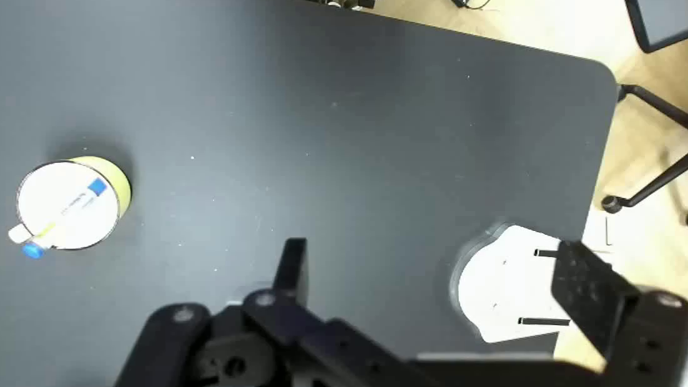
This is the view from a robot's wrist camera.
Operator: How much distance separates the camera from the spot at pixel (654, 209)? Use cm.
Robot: 170.6cm
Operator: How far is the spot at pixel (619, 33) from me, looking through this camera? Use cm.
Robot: 156.7cm
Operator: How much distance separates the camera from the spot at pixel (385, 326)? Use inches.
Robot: 27.1in
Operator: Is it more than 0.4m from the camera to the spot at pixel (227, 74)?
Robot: Yep
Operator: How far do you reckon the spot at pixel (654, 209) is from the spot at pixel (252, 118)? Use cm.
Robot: 170.9cm
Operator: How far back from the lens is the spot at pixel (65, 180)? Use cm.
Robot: 47.0cm
